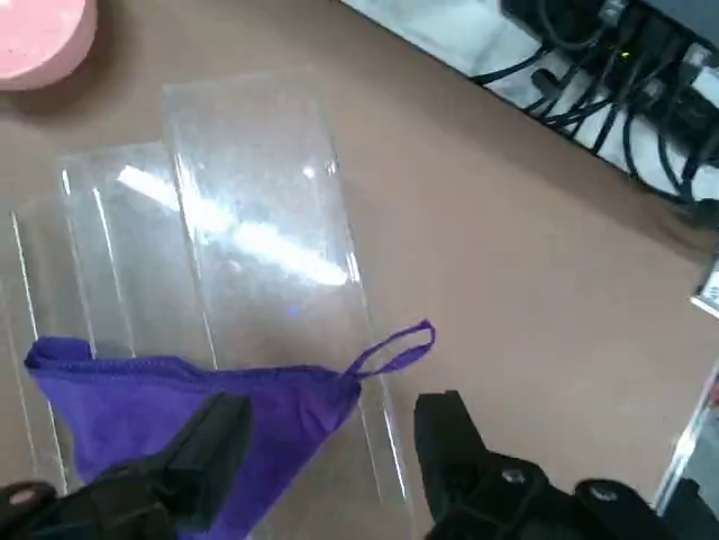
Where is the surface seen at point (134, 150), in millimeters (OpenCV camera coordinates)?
(-182, -99, 344)

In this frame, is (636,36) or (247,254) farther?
(636,36)

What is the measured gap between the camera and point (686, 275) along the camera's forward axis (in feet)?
1.27

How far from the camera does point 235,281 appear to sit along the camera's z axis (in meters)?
0.20

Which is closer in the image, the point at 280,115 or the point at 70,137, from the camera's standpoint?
the point at 280,115

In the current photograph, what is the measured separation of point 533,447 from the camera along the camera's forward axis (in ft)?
1.19

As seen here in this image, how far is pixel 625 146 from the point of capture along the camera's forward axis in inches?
14.95

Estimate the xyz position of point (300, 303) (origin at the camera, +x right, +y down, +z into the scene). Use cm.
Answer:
(-3.0, 1.3, 20.6)

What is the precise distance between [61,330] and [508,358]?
1.171ft

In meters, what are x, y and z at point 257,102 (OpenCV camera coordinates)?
(-0.050, -0.082, 0.207)

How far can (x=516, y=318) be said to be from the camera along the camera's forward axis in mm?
369

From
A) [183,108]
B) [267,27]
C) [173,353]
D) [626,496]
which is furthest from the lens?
[267,27]

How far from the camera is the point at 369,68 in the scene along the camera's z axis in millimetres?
368

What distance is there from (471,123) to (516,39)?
0.320ft

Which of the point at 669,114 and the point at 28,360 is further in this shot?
the point at 669,114

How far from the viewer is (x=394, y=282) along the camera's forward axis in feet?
1.18

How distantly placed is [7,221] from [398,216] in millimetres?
305

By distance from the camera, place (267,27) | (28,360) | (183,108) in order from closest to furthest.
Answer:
1. (183,108)
2. (28,360)
3. (267,27)

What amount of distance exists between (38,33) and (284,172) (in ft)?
0.90

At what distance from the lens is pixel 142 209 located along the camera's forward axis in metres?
0.34

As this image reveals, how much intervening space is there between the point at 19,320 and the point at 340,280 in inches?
11.00

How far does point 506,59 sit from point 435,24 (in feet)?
0.23

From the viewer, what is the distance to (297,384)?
0.19 meters
